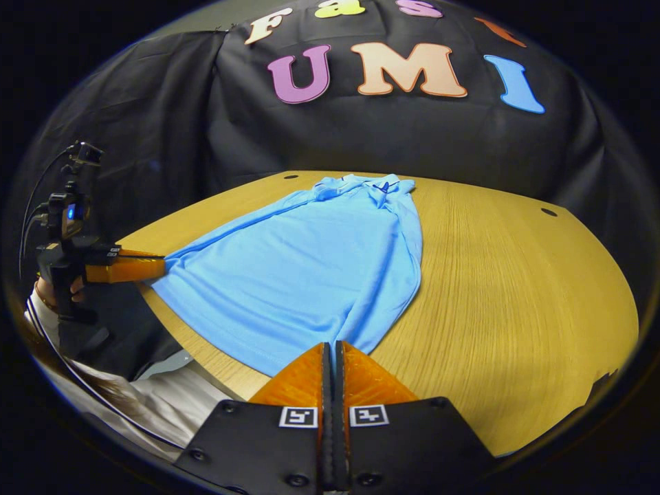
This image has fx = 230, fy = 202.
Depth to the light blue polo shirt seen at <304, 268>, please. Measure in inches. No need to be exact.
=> 10
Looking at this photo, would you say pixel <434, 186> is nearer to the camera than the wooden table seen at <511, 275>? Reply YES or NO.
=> NO
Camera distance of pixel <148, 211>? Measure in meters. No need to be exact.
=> 0.71
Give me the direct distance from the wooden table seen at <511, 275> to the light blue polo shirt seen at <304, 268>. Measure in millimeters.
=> 257
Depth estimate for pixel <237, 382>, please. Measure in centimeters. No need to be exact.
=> 12
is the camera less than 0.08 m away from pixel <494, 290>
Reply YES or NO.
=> NO
